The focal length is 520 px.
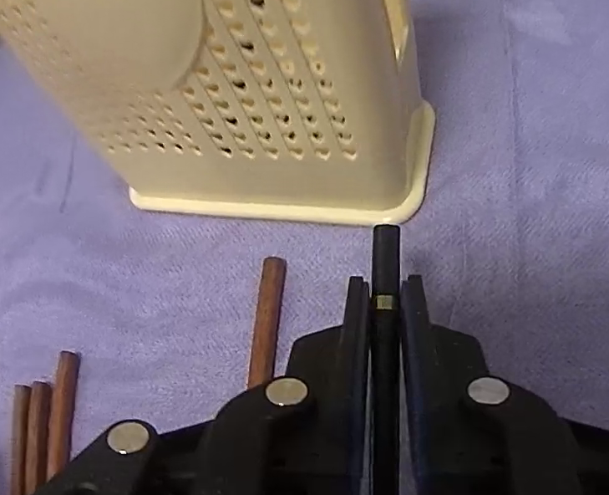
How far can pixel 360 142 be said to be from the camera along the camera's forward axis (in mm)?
148

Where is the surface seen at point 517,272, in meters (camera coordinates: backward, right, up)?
(-0.155, 0.068, -0.009)

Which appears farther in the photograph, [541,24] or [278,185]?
[541,24]

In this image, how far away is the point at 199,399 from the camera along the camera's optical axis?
168 millimetres

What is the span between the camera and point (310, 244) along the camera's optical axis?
18.5 centimetres

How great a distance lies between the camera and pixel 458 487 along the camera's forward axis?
7.0 cm

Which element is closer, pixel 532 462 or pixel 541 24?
pixel 532 462

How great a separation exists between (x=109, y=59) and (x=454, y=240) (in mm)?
126

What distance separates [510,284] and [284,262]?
0.256 ft

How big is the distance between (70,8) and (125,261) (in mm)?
112

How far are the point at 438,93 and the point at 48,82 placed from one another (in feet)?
0.512

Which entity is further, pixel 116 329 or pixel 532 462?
pixel 116 329

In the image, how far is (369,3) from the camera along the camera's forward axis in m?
0.111

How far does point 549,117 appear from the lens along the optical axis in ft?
0.589

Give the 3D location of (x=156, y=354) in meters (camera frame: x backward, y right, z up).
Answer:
(-0.182, -0.055, -0.040)

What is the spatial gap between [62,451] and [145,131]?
12.4 cm

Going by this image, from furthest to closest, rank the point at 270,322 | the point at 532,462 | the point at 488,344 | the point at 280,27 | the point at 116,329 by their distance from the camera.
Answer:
the point at 116,329
the point at 270,322
the point at 488,344
the point at 280,27
the point at 532,462

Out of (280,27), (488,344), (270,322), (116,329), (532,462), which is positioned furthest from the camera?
(116,329)

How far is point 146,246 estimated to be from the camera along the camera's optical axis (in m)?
0.210

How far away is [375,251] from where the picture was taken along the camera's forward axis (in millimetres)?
134

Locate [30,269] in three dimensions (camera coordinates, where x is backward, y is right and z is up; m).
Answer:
(-0.225, -0.134, -0.016)

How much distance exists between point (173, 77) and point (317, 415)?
0.103 m

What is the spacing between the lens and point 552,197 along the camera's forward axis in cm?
16.3
